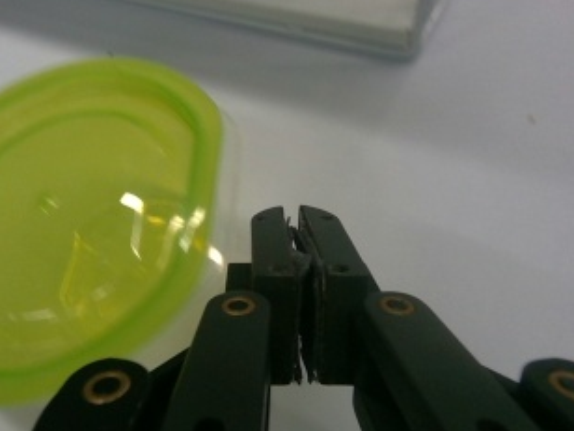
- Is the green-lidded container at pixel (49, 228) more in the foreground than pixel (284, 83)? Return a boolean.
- true
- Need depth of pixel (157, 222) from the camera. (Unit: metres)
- 0.158 metres
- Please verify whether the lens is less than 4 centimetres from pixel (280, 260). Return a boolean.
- false
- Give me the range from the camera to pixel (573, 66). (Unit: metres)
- 0.174 metres
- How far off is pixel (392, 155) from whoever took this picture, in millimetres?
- 169 millimetres
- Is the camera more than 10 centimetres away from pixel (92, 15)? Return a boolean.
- true
